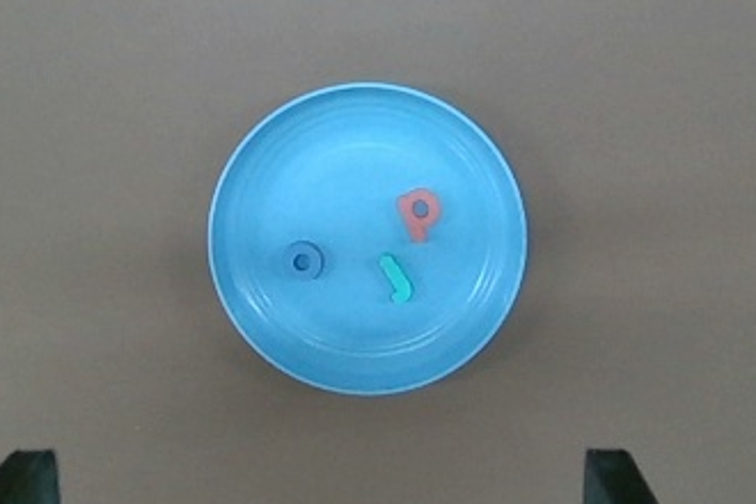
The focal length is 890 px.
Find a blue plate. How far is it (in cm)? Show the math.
Location: (365, 209)
Endpoints: (209, 239), (525, 239)
Apparent size = 525 − 209 = 316 px
Physical size ≈ 19.7 cm
Distance = focal length × physical size / apparent size = 890 × 19.7 / 316 = 55.5 cm
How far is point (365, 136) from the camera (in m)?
0.562
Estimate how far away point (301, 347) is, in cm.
56.5
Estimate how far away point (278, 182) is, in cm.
56.5
